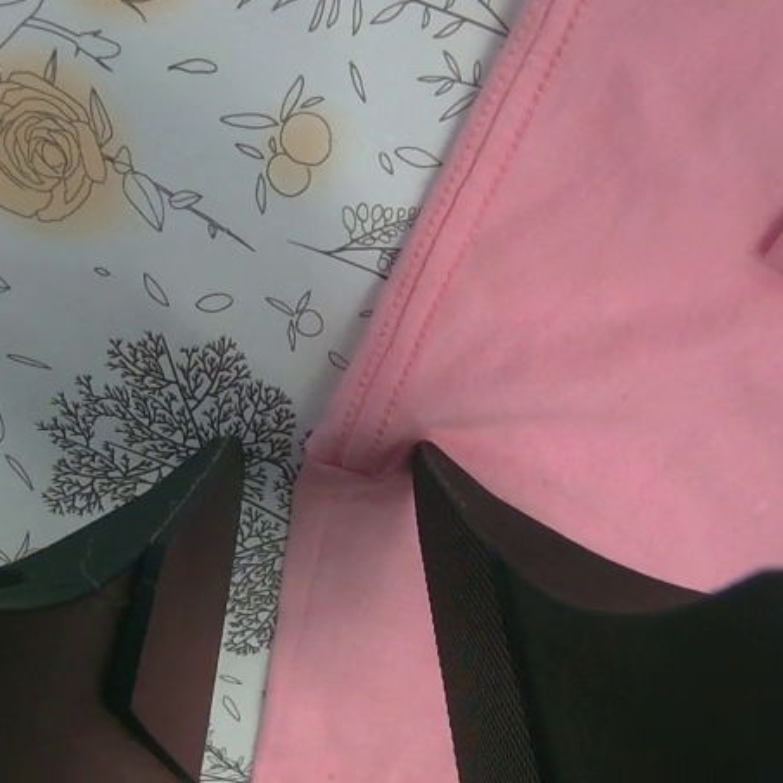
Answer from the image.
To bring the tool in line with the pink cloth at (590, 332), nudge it right.
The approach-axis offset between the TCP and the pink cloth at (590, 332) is 1.8 centimeters.
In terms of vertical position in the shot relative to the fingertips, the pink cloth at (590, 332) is further up.
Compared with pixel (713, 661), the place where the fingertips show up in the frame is higher.
